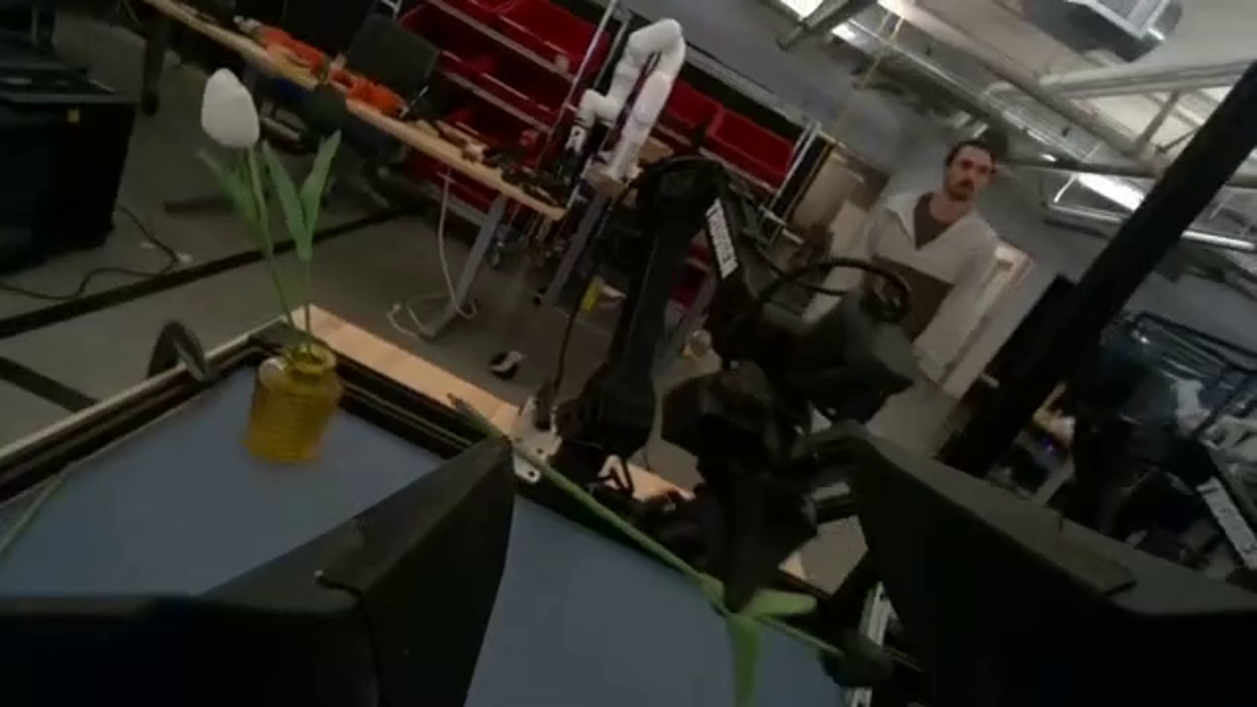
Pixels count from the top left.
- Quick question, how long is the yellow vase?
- 107 millimetres
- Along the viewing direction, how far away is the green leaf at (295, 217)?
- 550 millimetres
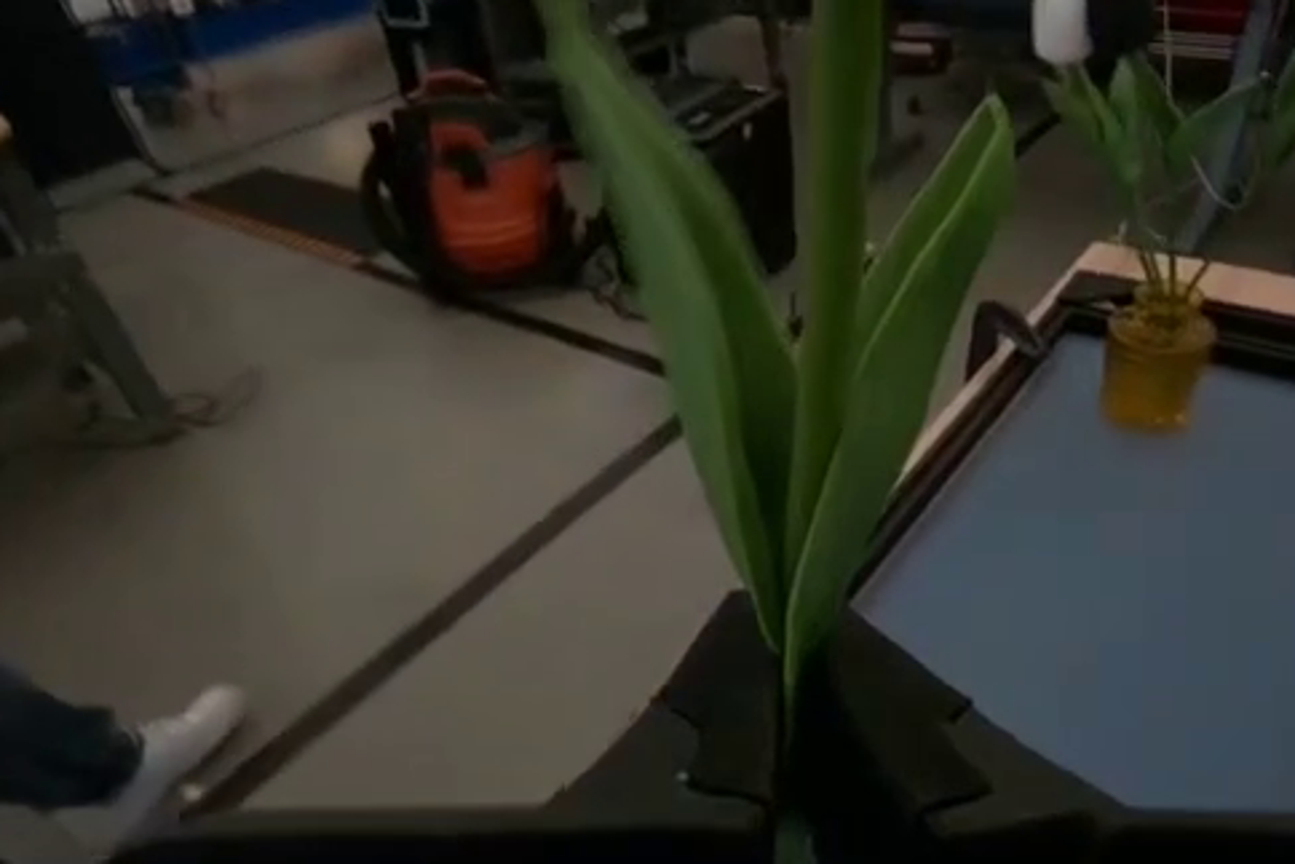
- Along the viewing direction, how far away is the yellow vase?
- 618 millimetres
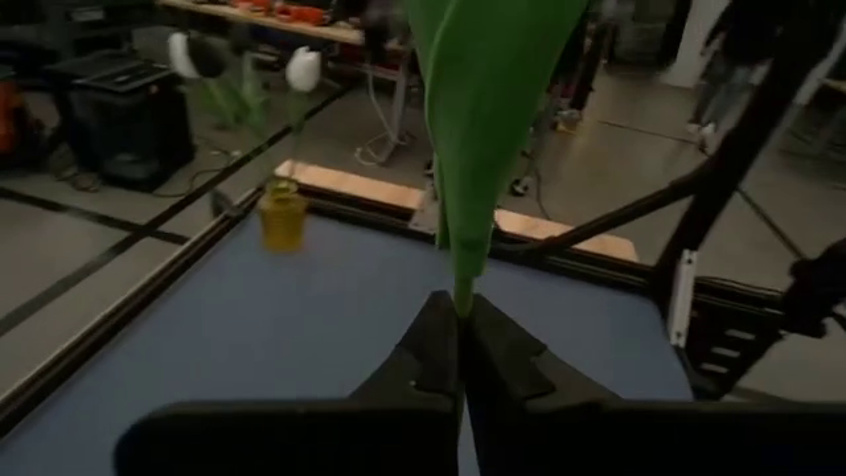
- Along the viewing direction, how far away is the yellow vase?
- 652 millimetres
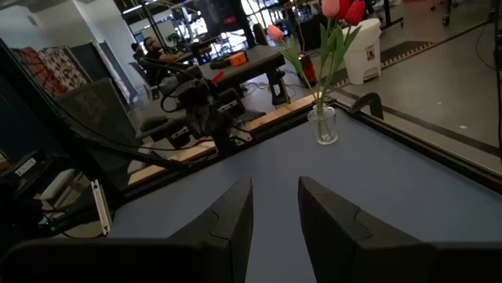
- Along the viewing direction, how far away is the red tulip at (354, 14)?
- 506 millimetres
